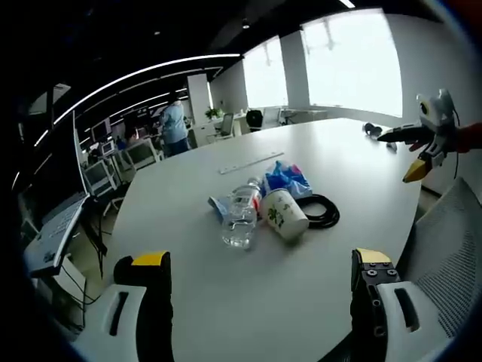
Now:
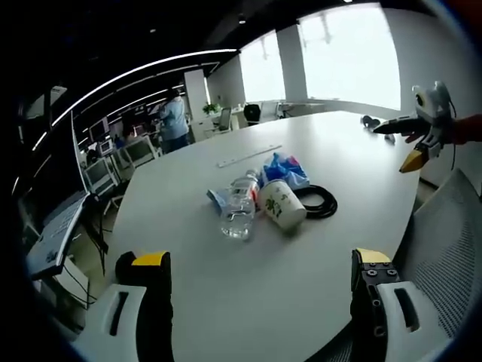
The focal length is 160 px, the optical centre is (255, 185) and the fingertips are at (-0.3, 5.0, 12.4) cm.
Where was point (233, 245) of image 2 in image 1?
[234, 253]
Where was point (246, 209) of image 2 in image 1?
[248, 218]
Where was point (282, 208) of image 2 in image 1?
[285, 218]
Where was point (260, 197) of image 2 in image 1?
[262, 207]
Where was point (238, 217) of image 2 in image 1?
[239, 226]
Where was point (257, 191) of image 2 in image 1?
[260, 200]
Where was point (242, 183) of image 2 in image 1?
[244, 192]
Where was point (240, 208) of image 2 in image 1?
[242, 217]
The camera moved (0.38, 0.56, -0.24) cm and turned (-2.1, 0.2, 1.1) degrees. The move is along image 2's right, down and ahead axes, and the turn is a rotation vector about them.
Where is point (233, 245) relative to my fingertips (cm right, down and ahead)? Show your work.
In image 1: (234, 253)
Lens distortion: small
With the camera's turn undone = (234, 253) rotated by (2.1, -0.2, -1.1) degrees = (235, 247)
Shift in x = 235 - 233 = 2 px, too small to triangulate
Depth ≈ 27.3 cm
Right of the camera ≈ -4.1 cm
Down from the camera ≈ 10.8 cm
From the fingertips = (right, down, depth) - fingertips = (-4.1, 10.8, 27.3) - (-0.3, 5.0, 12.4) = (-3.8, 5.8, 14.9) cm
Would closing now pinch that exact spot? no
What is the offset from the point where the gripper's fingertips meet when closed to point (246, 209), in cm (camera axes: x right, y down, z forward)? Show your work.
In image 1: (248, 218)
Lens distortion: small
With the camera's turn undone = (248, 218) rotated by (2.1, -0.2, -1.1) degrees = (248, 212)
Shift in y = 212 - 209 = 3 px, too small to triangulate
Depth ≈ 30.1 cm
Right of the camera = (x - centre x) * depth / focal length = (246 - 255) * 30.1 / 160 = -1.7 cm
Down from the camera = (y - centre y) * depth / focal length = (209 - 185) * 30.1 / 160 = 4.5 cm
From the fingertips = (right, down, depth) - fingertips = (-1.7, 4.5, 30.1) - (-0.3, 5.0, 12.4) = (-1.4, -0.5, 17.7) cm
Would closing now pinch that exact spot? no
